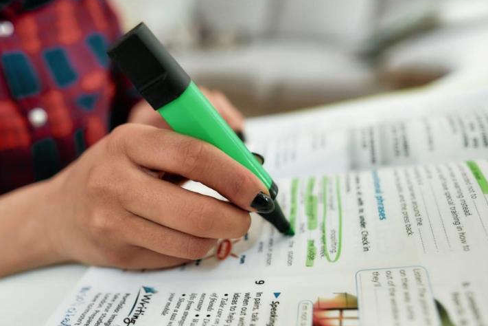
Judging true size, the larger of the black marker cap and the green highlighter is the green highlighter.
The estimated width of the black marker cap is 22 millimeters.
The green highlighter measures 22 millimeters across.
